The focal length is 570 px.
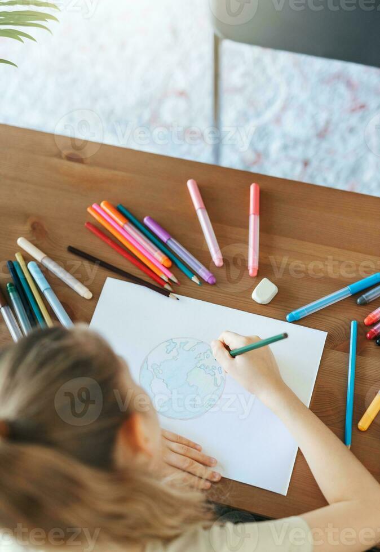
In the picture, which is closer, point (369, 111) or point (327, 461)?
point (327, 461)

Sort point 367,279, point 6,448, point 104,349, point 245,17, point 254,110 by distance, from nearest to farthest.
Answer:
point 6,448
point 104,349
point 367,279
point 245,17
point 254,110

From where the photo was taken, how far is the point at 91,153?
946mm

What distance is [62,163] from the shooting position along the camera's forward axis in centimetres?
94

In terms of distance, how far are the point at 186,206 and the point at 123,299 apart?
181mm

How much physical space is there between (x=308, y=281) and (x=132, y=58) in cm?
119

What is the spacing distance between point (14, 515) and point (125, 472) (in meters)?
0.12

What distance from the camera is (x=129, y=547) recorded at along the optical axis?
24.6 inches

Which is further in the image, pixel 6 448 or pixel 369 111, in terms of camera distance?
pixel 369 111

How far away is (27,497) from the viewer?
0.55m

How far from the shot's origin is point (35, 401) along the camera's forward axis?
1.86 feet

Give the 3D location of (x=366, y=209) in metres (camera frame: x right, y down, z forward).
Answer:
(0.28, -0.10, 0.89)

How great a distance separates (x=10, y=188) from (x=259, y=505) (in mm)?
614

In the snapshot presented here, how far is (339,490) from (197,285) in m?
0.34

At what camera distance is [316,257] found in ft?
2.85

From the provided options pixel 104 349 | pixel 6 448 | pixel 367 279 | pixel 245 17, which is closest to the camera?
pixel 6 448

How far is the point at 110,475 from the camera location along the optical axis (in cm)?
59

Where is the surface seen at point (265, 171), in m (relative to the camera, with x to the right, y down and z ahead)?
(0.21, -0.29, 1.56)

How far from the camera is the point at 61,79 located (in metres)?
1.72

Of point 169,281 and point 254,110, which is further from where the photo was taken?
point 254,110

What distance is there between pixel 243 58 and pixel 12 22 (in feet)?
3.28

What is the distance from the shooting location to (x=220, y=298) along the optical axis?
85 cm

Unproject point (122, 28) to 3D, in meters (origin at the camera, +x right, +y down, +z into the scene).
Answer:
(-0.22, -0.80, 1.83)
